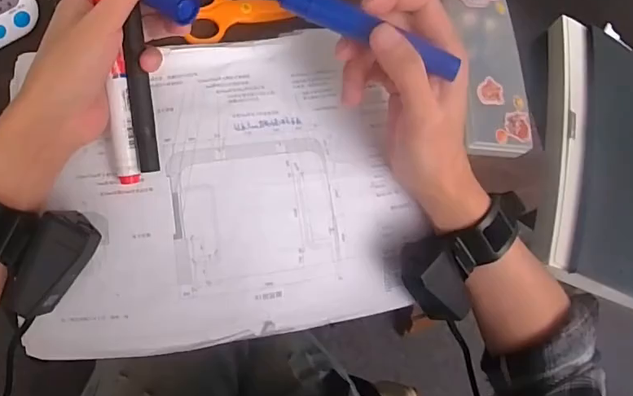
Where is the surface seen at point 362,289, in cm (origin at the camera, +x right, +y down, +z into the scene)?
(3.4, 6.3, 34.2)

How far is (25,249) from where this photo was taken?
0.807 ft

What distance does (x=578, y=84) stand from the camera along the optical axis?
528 mm

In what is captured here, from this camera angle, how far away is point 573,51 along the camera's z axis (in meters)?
0.542

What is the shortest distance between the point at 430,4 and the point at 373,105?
0.101m

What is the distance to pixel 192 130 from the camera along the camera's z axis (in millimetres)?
322

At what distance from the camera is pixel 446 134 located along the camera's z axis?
0.921ft

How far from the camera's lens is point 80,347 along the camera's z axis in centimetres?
28.2

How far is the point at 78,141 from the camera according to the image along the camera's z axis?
26.2cm

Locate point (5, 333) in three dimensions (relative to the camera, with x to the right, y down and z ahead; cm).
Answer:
(-19.0, 9.9, 27.3)

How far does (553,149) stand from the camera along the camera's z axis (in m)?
0.507

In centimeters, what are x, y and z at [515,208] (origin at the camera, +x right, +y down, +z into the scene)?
(14.1, 1.3, 33.2)

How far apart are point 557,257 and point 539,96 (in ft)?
0.677

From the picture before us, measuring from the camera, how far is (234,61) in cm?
34.0

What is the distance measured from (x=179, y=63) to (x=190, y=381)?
0.939 ft
